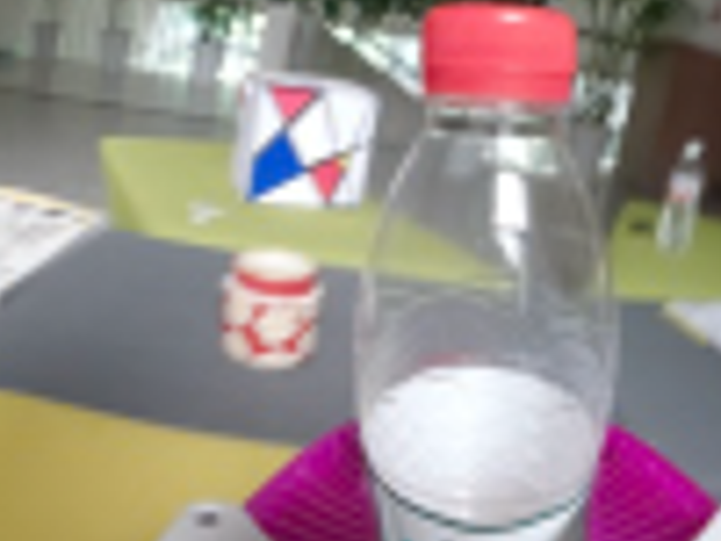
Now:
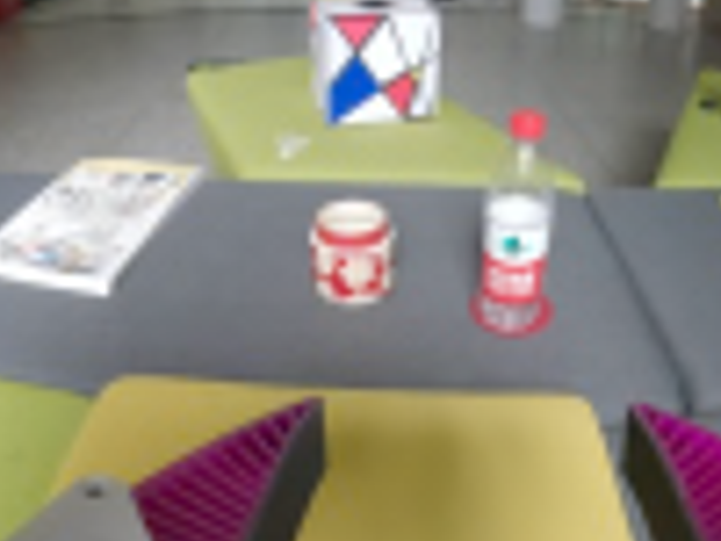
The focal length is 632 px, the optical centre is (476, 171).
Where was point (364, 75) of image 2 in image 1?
[290, 153]
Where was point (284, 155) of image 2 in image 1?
[196, 220]
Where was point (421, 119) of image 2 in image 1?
[343, 206]
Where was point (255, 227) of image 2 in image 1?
[158, 278]
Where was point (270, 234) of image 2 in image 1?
[173, 284]
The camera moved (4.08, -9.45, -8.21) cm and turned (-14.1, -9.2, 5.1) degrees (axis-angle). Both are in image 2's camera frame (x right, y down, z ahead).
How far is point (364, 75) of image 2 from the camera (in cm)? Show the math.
Match in image 1: (290, 153)
Lens distortion: small
Without the rotation = (290, 153) rotated by (14.1, 9.2, -5.1) degrees = (384, 9)
Shift in y = 9 - 75 = -66 px
Pixels from centre = 9 - 171 = -162 px
Depth = (focal length * move down - pixels from centre * move ahead) / shift = (632 * (-9.45) - (-162) * (-8.21)) / (-66) = (-5972.4 - 1330.02) / (-66) = -7302.42 / (-66) = 110.6 cm
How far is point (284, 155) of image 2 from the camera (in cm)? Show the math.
Match in image 1: (196, 220)
Lens distortion: too large to triangulate
Estimated depth ≈ 102.3 cm
